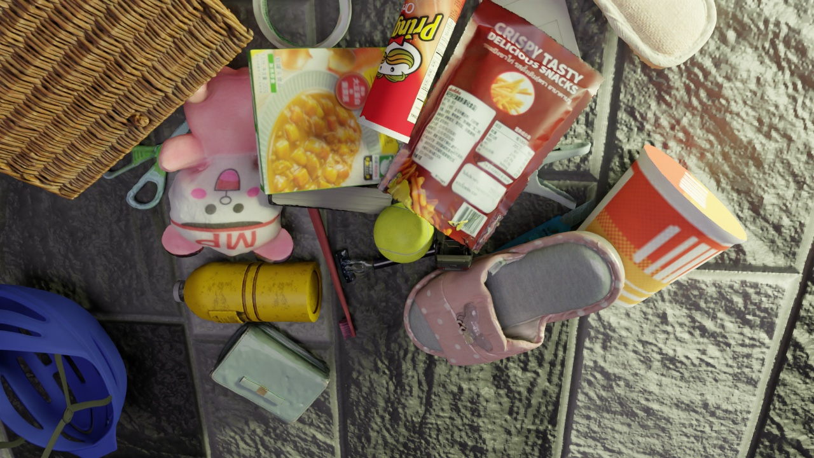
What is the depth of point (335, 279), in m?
0.668
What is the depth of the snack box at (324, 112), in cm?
56.4
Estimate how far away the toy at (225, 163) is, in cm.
60.3
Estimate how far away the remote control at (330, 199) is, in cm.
61.3
